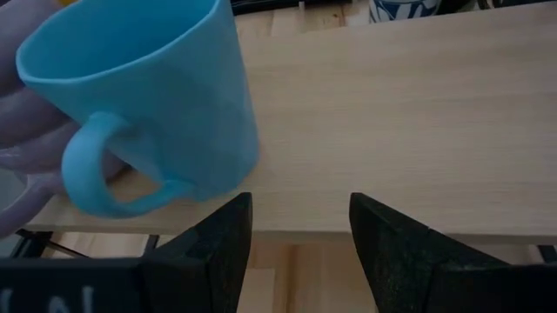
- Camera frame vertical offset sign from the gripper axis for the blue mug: up
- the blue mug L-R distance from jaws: left: 6 centimetres
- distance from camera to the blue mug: 10 centimetres
